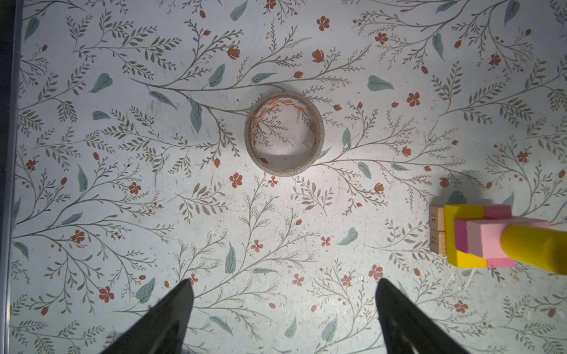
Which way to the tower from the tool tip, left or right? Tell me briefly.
Hmm, right.

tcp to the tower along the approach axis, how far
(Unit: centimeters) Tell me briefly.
Around 7.6 centimeters forward.

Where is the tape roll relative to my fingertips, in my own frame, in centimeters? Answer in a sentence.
Travel 0.4 centimeters to the right, 2.1 centimeters up and 18.1 centimeters forward.

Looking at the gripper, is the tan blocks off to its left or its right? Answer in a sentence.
I'm going with right.

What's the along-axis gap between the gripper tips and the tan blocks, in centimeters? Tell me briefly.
Approx. 11.3 centimeters.

